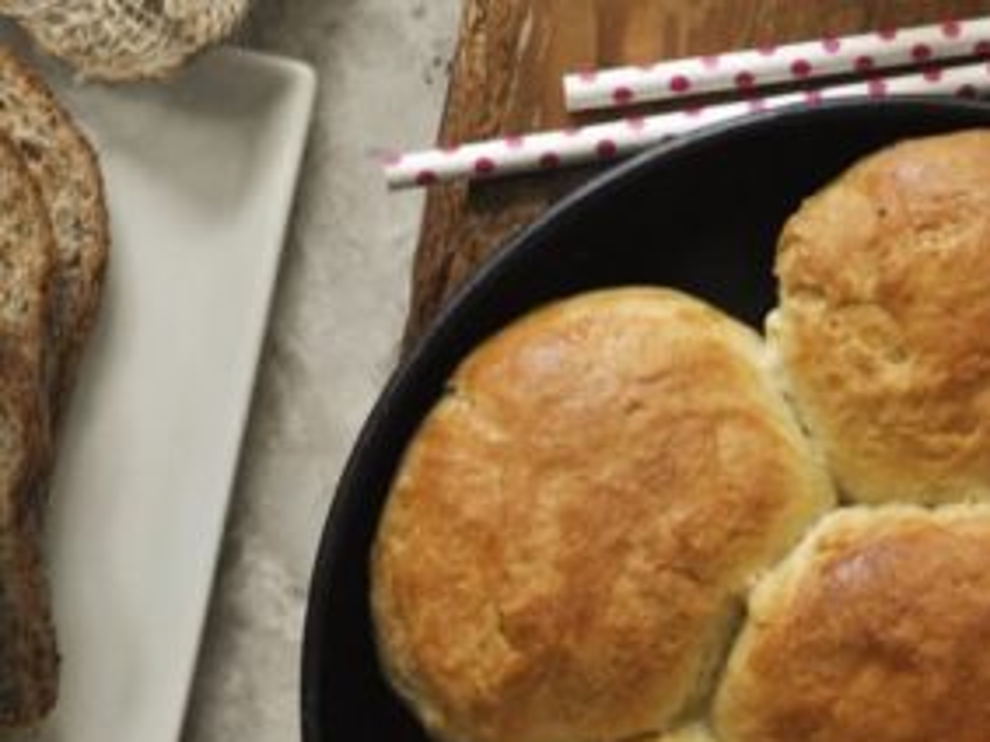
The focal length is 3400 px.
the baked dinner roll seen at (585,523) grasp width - 9cm
